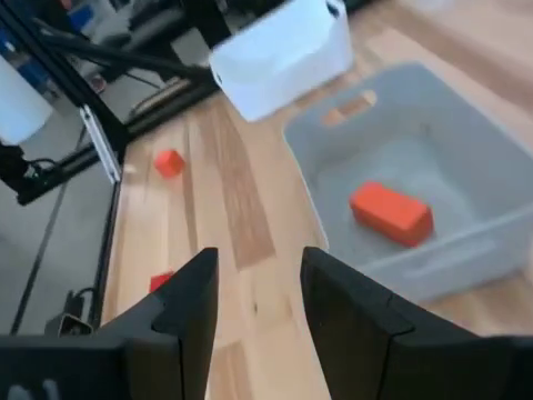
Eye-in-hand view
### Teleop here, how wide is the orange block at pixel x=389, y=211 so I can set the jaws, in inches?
About 1.4 inches, judging by the image.

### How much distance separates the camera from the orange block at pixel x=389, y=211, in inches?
It's 11.6 inches away.

